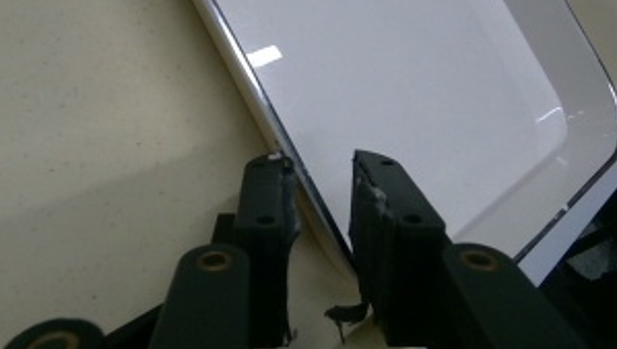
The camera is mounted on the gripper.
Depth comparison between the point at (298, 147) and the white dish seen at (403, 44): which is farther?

white dish seen at (403, 44)

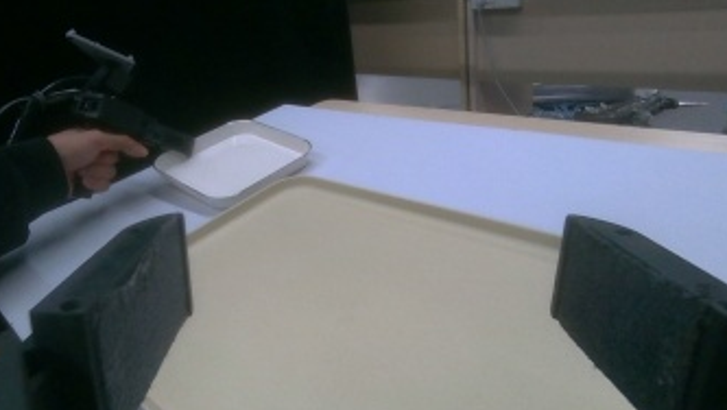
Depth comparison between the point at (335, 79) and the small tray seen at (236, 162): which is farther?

point at (335, 79)

